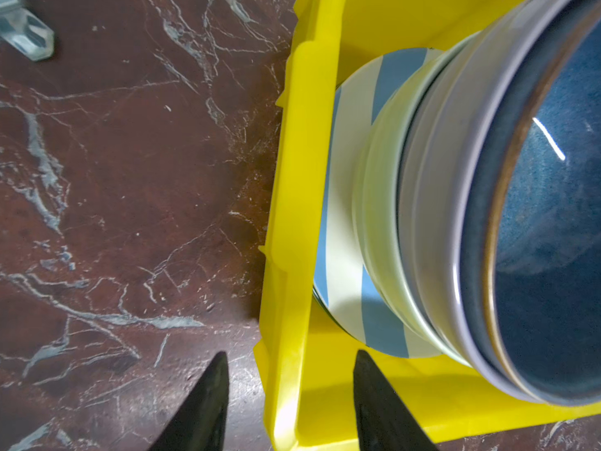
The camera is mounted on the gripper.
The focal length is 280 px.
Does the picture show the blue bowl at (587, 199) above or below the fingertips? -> above
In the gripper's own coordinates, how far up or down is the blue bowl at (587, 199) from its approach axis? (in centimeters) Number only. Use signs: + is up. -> 2.5
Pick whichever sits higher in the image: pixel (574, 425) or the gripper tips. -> the gripper tips
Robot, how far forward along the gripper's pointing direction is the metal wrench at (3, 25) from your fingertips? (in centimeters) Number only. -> 11.9
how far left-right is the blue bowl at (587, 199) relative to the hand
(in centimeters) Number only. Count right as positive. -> 15.9
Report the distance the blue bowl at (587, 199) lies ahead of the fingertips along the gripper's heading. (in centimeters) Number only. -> 6.9
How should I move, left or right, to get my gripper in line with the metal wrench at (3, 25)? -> left
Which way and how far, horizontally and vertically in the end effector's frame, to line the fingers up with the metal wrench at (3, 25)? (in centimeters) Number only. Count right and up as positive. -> [-15.7, 10.3]
